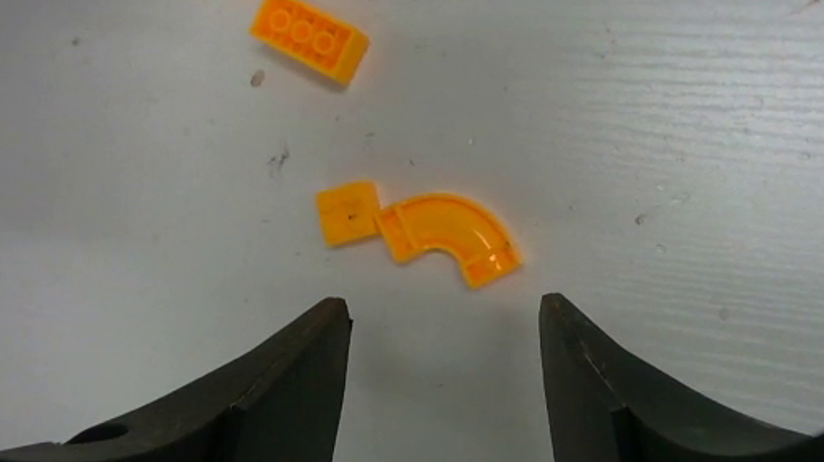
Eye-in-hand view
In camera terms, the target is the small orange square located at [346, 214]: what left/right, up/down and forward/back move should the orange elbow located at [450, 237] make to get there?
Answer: 0.031 metres to the left / 0.007 metres up / 0.006 metres forward.
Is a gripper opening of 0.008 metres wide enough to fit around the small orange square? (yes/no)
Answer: No.
